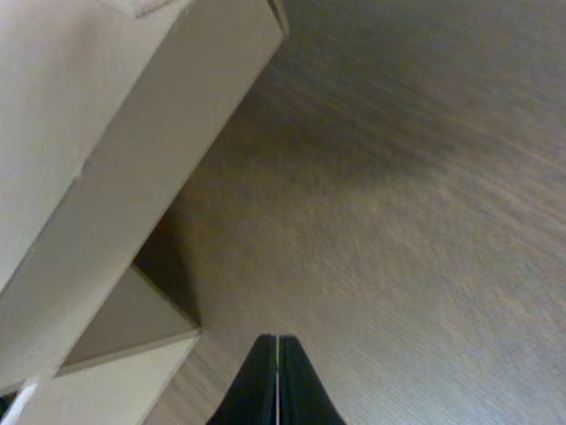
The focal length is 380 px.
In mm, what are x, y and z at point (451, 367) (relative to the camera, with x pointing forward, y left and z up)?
(170, -75, -69)

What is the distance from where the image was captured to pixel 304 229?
0.202 metres

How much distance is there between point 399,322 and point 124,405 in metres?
0.140

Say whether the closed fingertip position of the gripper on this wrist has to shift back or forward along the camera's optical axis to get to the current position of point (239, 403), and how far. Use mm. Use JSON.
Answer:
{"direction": "back", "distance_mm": 34}

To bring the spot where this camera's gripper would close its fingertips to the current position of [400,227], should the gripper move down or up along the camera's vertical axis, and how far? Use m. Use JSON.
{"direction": "up", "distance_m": 0.027}

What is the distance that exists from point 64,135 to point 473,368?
7.45 inches

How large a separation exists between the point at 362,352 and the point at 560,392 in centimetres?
8.0

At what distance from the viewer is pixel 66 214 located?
0.373 ft

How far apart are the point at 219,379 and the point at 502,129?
190mm

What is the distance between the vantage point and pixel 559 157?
0.544ft

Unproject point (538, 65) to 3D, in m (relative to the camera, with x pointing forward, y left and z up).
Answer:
(0.173, -0.116, 0.067)

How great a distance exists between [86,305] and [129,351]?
0.154ft

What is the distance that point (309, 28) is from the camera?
21.6cm

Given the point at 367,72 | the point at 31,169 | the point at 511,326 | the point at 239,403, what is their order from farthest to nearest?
the point at 367,72 → the point at 511,326 → the point at 31,169 → the point at 239,403

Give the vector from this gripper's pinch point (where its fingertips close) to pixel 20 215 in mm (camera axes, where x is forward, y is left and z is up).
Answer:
(38, 91, 34)

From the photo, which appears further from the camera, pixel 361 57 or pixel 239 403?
pixel 361 57

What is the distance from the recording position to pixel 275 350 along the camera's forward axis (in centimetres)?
8.6

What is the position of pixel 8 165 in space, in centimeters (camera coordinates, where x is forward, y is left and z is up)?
(13.9, 10.1, 1.7)

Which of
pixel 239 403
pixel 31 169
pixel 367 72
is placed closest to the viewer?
pixel 239 403

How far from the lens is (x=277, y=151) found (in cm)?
21.3

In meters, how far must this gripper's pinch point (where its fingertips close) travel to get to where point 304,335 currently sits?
0.104

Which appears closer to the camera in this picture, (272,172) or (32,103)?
(32,103)

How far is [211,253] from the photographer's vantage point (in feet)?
0.720

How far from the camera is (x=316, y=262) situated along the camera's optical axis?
0.198 metres

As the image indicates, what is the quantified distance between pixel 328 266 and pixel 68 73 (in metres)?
0.140

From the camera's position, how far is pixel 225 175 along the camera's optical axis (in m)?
0.223

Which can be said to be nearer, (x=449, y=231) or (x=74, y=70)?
(x=74, y=70)
